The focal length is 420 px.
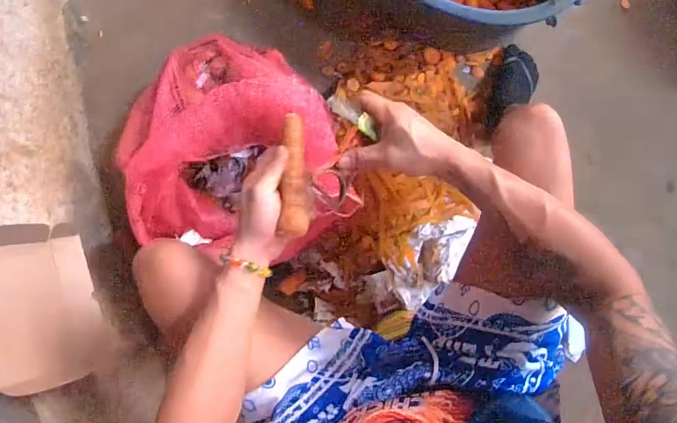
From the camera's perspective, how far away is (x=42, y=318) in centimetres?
62.8

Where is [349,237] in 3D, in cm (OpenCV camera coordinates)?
(2.2, 5.2, 84.3)

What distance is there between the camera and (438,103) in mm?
888

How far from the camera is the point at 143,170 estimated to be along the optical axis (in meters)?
0.71

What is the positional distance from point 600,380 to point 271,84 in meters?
0.67

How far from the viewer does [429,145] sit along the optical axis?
1.452ft

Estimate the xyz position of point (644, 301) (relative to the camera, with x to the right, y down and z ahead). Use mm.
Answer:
(292, 96, 311)

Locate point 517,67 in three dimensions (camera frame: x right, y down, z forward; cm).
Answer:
(42.2, -31.5, 85.9)

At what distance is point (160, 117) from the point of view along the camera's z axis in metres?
0.72

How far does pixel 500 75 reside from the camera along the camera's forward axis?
872 mm

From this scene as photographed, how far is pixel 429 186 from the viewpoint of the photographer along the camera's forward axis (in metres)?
0.80

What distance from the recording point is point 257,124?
71.9cm

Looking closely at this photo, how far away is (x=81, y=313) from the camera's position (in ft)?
2.24

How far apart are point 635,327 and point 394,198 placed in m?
0.53
